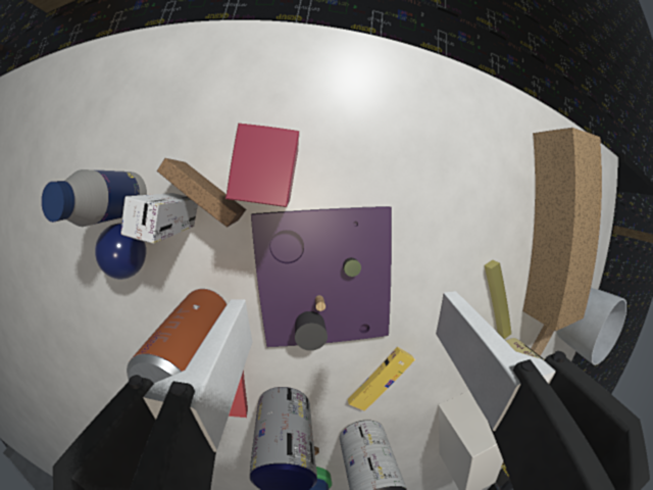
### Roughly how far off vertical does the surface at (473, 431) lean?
0 degrees

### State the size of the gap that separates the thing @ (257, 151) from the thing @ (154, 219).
5 centimetres

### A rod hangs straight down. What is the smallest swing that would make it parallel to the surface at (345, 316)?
90 degrees

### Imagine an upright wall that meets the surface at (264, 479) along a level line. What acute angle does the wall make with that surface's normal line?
0 degrees

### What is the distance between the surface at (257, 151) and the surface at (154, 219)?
9 centimetres

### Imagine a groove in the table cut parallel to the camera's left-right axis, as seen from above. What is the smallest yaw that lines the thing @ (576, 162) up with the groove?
87 degrees

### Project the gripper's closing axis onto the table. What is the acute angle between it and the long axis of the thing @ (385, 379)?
52 degrees

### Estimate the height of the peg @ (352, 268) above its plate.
1 centimetre

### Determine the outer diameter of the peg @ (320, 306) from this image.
1 centimetre

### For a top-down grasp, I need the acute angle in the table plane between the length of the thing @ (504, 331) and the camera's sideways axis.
64 degrees

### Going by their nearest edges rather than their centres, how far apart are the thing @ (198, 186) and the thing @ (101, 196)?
4 centimetres

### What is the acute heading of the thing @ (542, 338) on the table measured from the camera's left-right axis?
67 degrees

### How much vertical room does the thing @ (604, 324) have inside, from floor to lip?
9 centimetres

